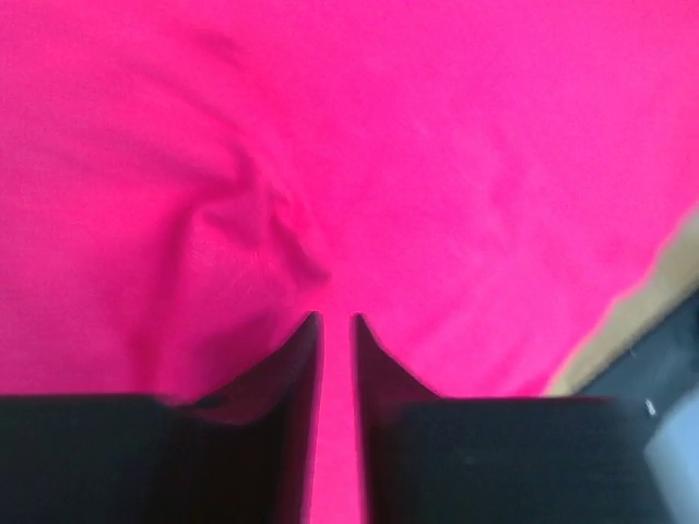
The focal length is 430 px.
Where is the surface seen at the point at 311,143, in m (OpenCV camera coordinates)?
(-0.016, -0.047, 0.164)

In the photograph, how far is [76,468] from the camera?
0.031 m

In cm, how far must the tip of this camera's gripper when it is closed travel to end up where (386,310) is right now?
6.1

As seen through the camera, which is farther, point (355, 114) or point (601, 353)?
point (601, 353)

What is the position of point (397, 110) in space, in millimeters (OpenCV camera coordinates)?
(19, -65, 177)

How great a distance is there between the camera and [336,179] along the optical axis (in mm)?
173

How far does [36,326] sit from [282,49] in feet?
0.403

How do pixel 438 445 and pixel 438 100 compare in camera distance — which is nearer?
pixel 438 445

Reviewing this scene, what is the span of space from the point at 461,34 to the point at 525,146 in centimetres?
6.8

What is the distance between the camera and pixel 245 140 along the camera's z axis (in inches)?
5.95

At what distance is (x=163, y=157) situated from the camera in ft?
0.459

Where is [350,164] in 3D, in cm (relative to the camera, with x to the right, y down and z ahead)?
(-0.1, -4.2, 17.4)

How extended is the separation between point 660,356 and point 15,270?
1.490 ft

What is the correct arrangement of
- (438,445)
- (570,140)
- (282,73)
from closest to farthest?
(438,445)
(282,73)
(570,140)

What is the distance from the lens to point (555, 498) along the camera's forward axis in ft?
0.096

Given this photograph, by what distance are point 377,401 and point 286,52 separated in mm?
127

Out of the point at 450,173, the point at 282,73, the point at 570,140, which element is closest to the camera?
the point at 282,73

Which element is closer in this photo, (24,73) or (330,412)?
(24,73)

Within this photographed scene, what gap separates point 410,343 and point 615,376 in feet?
0.763

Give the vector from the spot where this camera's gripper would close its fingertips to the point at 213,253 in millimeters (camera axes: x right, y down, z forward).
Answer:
(-45, -24, 9)

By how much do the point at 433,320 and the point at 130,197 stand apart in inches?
5.94

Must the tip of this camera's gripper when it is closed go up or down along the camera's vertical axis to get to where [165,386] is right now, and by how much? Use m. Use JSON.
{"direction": "down", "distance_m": 0.027}

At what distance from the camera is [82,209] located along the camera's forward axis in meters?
0.132

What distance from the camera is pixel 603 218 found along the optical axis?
0.883ft

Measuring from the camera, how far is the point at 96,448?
3.2 centimetres

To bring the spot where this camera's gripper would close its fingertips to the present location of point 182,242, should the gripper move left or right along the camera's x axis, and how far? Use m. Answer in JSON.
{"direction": "left", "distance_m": 0.054}

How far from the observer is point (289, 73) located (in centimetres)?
15.2
